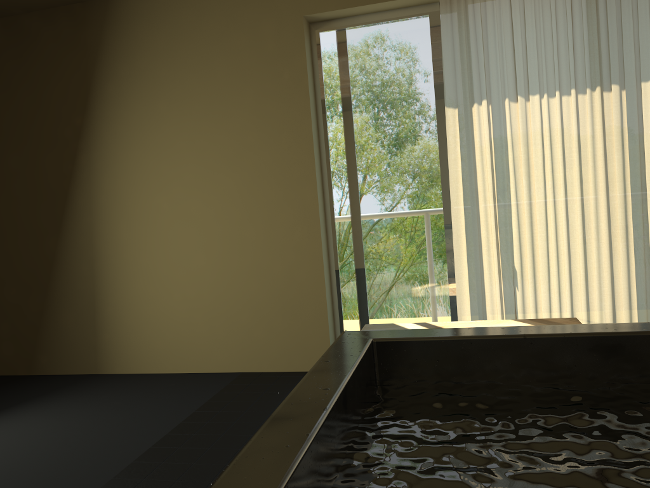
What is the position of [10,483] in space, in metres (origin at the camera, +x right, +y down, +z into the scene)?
(-1.37, 1.08, 2.45)

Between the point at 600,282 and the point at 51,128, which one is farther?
the point at 51,128

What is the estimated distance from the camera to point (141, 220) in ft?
13.0

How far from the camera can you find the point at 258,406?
124 inches

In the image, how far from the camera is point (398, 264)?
3.74 m

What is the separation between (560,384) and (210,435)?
1.99m

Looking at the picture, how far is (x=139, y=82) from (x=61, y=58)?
65 cm

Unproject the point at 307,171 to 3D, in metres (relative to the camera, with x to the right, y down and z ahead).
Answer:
(-0.11, -0.41, 3.67)

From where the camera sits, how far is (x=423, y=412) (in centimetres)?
118

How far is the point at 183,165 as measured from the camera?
12.7 ft

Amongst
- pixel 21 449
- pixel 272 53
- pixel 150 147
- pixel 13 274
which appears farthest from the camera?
pixel 13 274

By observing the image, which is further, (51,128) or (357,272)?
(51,128)

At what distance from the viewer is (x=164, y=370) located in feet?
13.1

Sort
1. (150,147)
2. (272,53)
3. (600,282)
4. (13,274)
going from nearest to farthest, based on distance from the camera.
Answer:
(600,282) < (272,53) < (150,147) < (13,274)

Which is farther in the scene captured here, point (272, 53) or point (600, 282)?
point (272, 53)

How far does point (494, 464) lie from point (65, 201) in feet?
12.8

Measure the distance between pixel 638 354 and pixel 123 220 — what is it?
351 centimetres

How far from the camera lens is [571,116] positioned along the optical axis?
10.6 ft

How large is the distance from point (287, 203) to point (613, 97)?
204cm

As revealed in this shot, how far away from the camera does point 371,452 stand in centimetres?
101

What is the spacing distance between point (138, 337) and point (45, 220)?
1118mm

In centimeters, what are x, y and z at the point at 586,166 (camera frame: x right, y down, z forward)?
(150, -40, 323)

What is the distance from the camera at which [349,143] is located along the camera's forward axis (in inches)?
148
